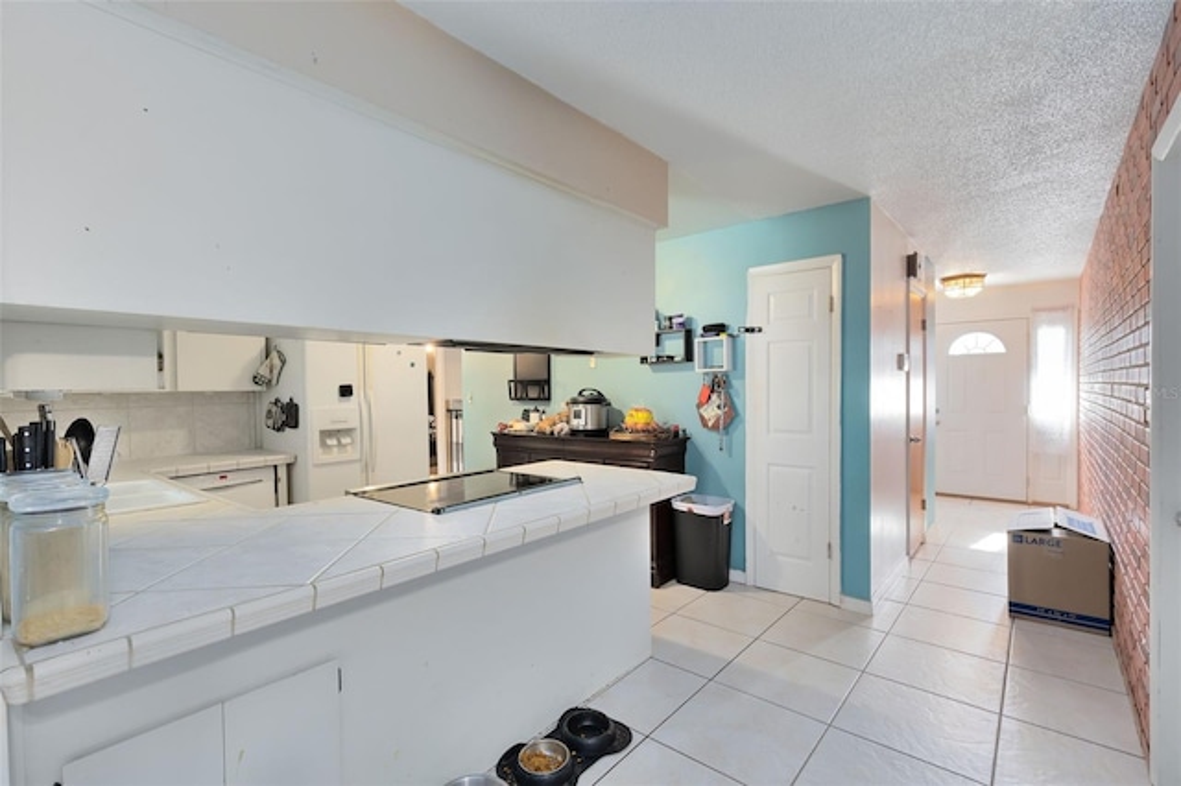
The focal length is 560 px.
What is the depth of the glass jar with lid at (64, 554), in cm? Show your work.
Edges: (58, 487), (58, 641)
Physical size ~ 25.7 cm
Size in pixels = 641 - 487 = 154 px
Depth = focal length * physical size / size in pixels = 560 * 25.7 / 154 = 93.5 cm
